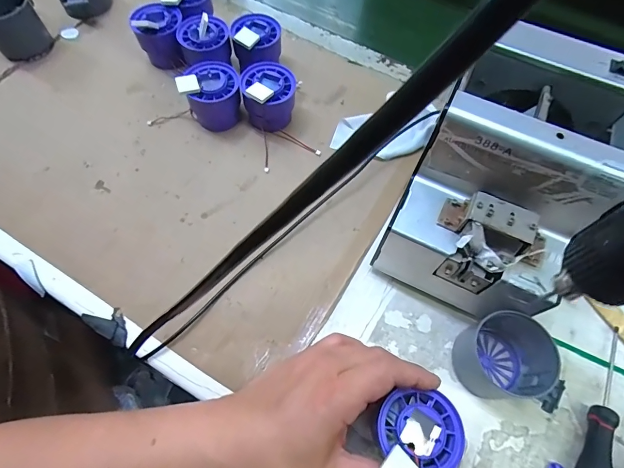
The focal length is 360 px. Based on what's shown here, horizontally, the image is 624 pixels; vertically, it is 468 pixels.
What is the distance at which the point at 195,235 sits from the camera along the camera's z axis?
1.129 feet

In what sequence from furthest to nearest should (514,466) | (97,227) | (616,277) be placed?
(97,227) → (514,466) → (616,277)

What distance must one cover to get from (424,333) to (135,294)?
253mm

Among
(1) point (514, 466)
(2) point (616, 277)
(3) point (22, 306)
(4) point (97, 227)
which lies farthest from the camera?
(3) point (22, 306)

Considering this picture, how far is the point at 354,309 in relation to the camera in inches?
12.56

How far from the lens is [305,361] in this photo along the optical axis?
26.0 centimetres

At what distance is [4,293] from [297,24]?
0.67m

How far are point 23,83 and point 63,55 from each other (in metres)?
0.06

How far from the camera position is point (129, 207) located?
35.4 centimetres

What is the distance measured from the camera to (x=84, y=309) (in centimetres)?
30.7

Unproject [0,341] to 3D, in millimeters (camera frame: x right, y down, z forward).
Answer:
(-488, 169, 567)

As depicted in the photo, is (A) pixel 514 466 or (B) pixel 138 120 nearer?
(A) pixel 514 466

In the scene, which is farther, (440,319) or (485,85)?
(440,319)

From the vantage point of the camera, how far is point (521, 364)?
0.29 metres

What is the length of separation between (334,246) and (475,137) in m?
0.16

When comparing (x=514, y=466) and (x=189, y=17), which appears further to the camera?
(x=189, y=17)

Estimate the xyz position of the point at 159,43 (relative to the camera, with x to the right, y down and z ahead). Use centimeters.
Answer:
(-17.3, -21.7, 41.2)

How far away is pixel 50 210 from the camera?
1.097 feet

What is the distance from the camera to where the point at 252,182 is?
37.5 centimetres

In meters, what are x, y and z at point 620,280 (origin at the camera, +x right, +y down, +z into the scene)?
(0.124, 0.019, 0.145)

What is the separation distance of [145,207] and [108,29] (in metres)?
0.29

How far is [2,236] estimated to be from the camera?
339mm

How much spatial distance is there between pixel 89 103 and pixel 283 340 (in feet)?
1.15
